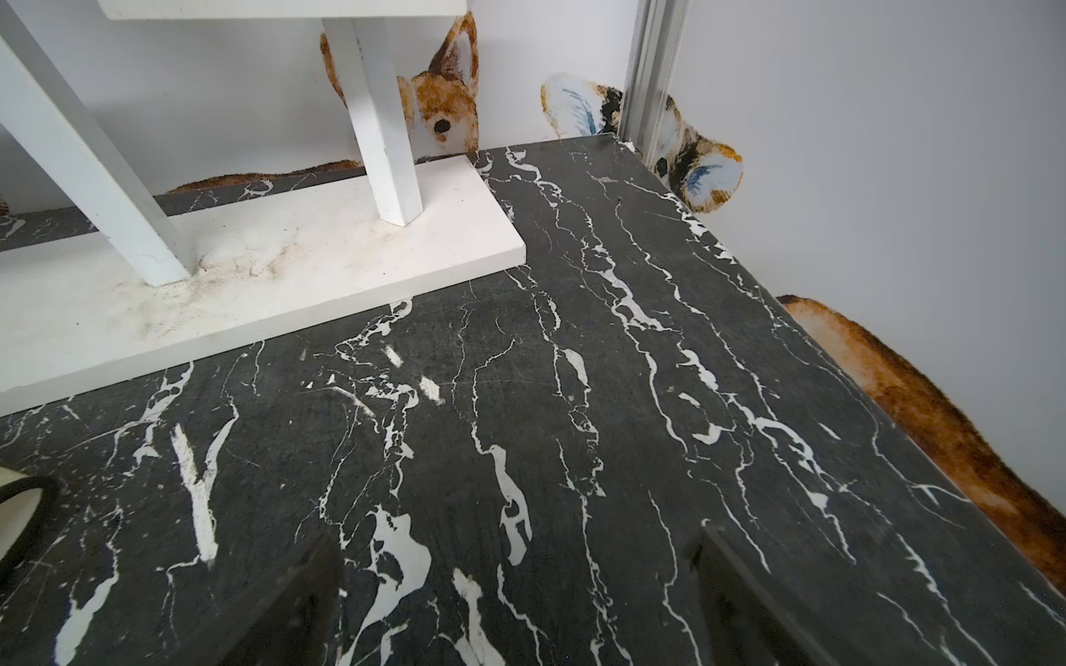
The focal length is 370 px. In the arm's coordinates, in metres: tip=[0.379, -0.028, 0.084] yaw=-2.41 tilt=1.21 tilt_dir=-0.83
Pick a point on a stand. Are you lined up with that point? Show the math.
Stand: pixel (260, 276)
Spot straight below the gripper: (522, 607)
Offset right in the picture ≈ -0.181 m
Offset up in the picture ≈ 0.176 m
Picture right, in the arm's axes = (cos(yaw), sin(yaw)) = (cos(-2.41), sin(-2.41)) = (-0.744, -0.668)
Picture up, in the arm's axes = (-sin(yaw), cos(yaw)) = (0.668, -0.744)
Move = offset right × picture right + offset up × picture up = -0.181 × (-0.744, -0.668) + 0.176 × (0.668, -0.744) = (0.252, -0.010) m
New position = tip + move = (0.379, -0.028) + (0.252, -0.010) = (0.631, -0.038) m
Distance to move = √(0.252² + (-0.010)²) = 0.252 m
Lined up (within 0.02 m)? 0.252 ≥ 0.02, so no
